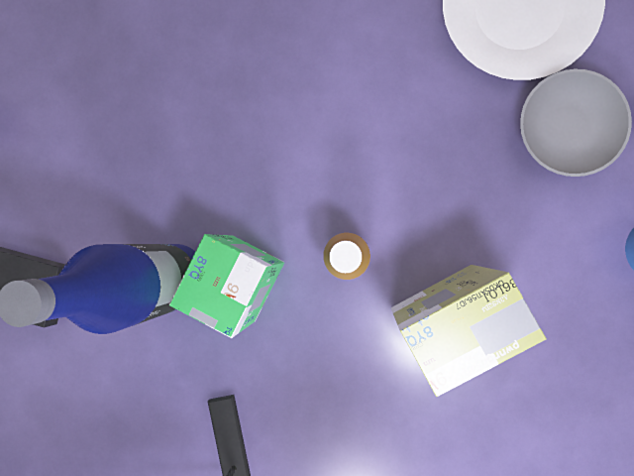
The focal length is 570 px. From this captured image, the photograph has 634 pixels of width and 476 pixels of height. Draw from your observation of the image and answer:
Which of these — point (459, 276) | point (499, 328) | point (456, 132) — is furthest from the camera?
point (456, 132)

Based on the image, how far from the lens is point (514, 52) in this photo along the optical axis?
628mm

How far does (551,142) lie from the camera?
625 millimetres

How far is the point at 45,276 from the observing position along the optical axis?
64.7 centimetres

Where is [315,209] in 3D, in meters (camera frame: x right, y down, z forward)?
(-0.002, -0.032, 0.651)

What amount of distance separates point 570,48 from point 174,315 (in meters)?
0.534

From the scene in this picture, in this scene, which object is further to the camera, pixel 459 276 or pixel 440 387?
pixel 459 276

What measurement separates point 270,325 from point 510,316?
11.24 inches

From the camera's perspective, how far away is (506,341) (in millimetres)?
467

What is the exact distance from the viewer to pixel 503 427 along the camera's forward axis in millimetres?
631

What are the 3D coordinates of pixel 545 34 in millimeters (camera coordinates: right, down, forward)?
(253, -225, 627)

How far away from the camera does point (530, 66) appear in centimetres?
61.9

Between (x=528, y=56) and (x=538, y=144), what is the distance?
0.098m

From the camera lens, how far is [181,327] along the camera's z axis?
26.09 inches

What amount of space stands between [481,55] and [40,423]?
2.186 feet

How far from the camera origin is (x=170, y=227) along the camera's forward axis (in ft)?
2.181
